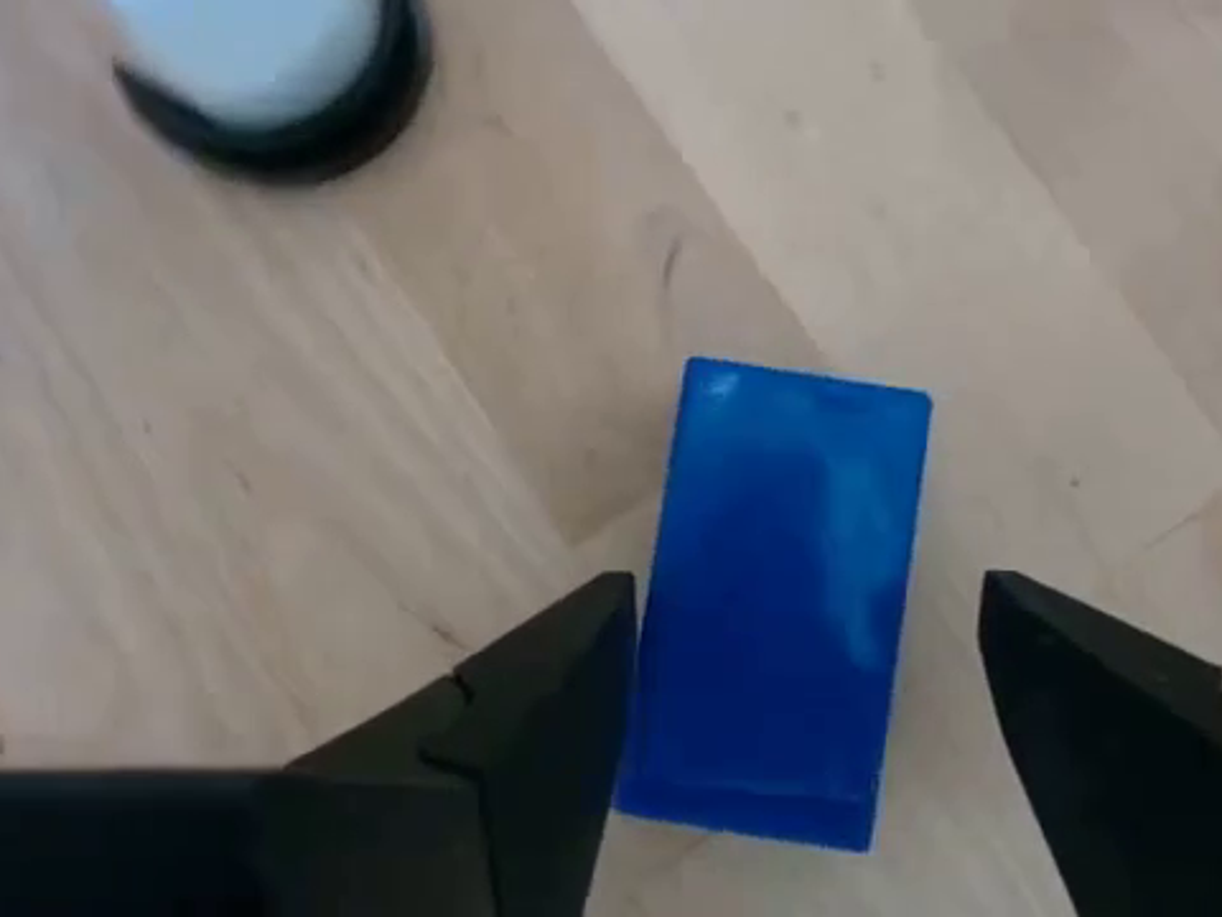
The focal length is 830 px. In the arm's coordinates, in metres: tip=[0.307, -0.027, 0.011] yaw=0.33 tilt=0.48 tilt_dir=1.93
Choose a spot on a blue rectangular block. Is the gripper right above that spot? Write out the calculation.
Blue rectangular block: pixel (775, 599)
Going straight down, the gripper lands at: (805, 606)
Error right in the image ≈ -0.005 m
Error up in the image ≈ 0.002 m
Image right, in the arm's axes = (cos(yaw), sin(yaw)) = (cos(0.33), sin(0.33)) = (0.946, 0.324)
Image up, in the arm's axes = (-sin(yaw), cos(yaw)) = (-0.324, 0.946)
Move = error right × image right + error up × image up = -0.005 × (0.946, 0.324) + 0.002 × (-0.324, 0.946) = (-0.005, 0.000) m
Target = tip + move = (0.307, -0.027) + (-0.005, 0.000) = (0.302, -0.027) m
Distance to move = √((-0.005)² + 0.000²) = 0.005 m
Lined up (within 0.02 m)? 0.005 < 0.02, so yes
